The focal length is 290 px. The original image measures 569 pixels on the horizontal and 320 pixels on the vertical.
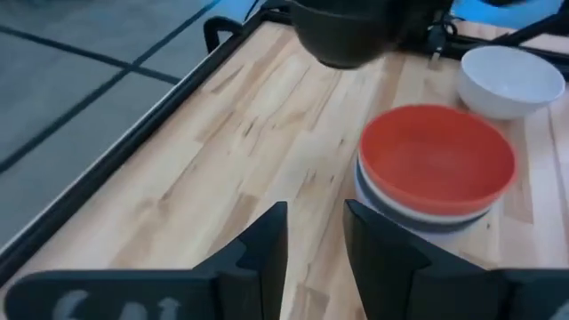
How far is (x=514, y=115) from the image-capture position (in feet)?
1.492

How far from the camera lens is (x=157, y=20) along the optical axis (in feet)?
8.198

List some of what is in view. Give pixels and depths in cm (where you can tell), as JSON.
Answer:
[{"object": "black bowl", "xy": [342, 32]}, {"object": "red bowl", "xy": [435, 159], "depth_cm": 36.0}]

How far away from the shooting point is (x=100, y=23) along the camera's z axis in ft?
8.128

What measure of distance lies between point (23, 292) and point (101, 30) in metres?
3.036

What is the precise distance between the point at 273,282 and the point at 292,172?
1.204ft

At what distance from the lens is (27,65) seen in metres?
2.088

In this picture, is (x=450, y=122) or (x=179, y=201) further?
(x=179, y=201)

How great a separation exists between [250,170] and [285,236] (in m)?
0.355

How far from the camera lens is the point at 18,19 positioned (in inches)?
99.23

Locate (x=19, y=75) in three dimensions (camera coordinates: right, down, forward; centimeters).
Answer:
(-188.9, -62.0, 201.0)

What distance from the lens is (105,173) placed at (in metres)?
0.428

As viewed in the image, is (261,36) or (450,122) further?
(261,36)

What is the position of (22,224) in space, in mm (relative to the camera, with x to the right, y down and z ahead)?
(-1207, 281, 1301)

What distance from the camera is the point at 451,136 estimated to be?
1.135ft

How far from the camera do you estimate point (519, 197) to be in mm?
405

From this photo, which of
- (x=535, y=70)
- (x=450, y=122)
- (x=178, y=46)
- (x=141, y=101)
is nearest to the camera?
(x=450, y=122)

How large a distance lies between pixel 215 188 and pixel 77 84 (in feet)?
6.908
